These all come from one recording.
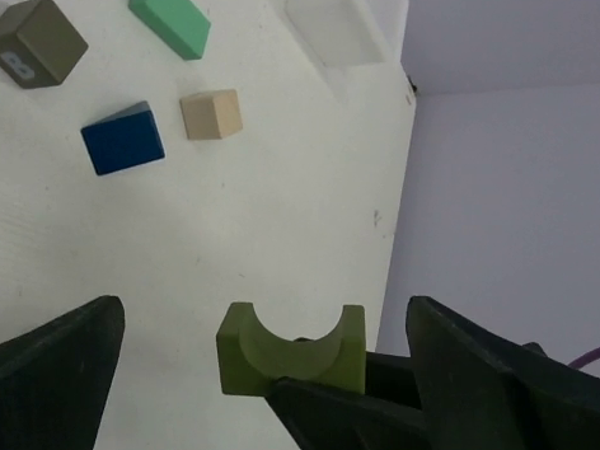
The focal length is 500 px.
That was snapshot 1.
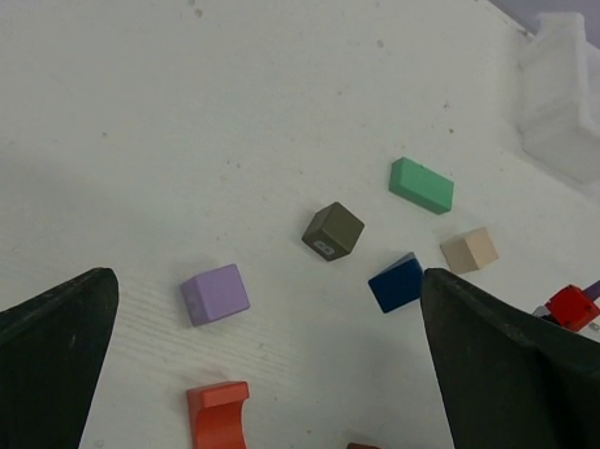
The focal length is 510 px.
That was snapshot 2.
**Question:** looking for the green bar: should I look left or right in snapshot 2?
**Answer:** Right

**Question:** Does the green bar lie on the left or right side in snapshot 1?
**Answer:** Left

